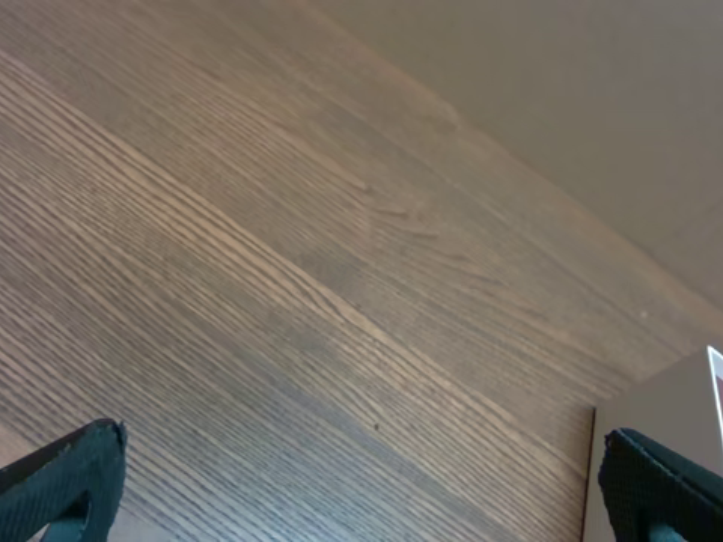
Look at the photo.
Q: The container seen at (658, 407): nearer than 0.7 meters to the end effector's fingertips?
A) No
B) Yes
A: B
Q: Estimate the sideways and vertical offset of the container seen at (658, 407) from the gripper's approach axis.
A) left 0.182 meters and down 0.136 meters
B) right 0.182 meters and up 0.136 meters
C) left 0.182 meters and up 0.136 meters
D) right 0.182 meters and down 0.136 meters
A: D
